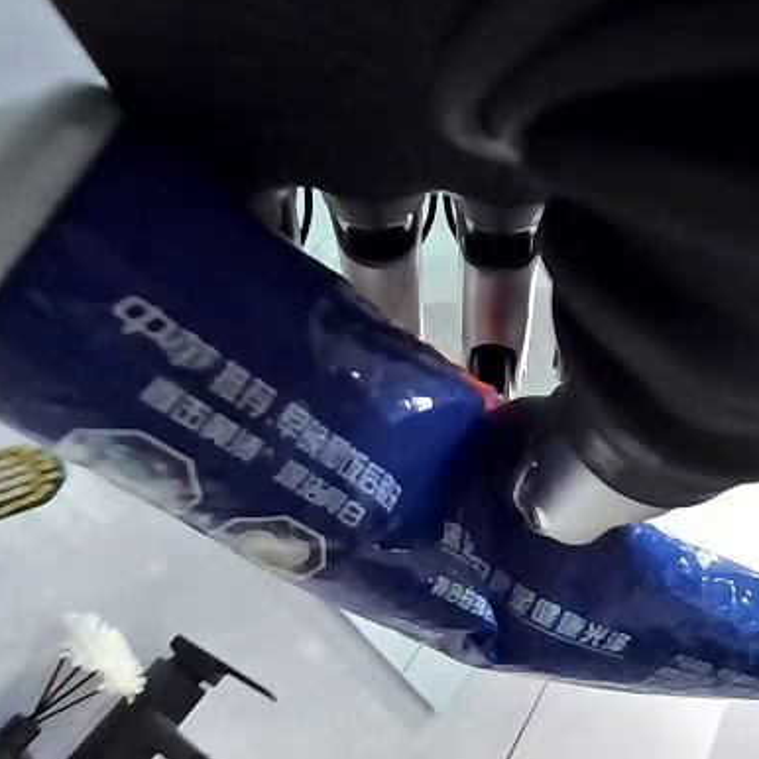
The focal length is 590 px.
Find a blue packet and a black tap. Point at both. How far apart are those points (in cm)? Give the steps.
Blue packet: pixel (164, 341), depth ≈ 8.1 cm
Black tap: pixel (138, 732), depth ≈ 41.8 cm
Difference across the image ≈ 28.3 cm
Depth difference = 41.8 − 8.1 = 33.7 cm
Total distance = √(difference across the image² + depth difference²) = √(28.3² + 33.7²) = 44.0 cm
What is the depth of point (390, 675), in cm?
71.0
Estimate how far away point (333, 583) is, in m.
0.102
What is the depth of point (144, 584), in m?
0.498
